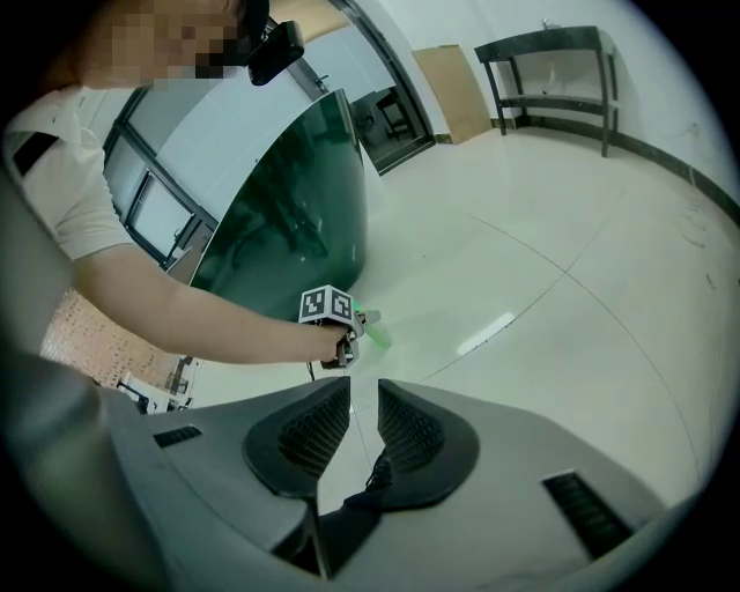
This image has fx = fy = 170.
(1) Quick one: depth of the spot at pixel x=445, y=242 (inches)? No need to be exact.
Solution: 28
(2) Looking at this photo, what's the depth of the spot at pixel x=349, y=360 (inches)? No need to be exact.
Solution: 15
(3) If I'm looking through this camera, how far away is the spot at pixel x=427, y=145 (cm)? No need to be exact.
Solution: 147
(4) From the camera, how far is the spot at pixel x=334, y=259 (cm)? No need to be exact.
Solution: 63
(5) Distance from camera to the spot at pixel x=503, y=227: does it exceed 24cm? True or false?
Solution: True
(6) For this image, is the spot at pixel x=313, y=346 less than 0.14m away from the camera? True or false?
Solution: False
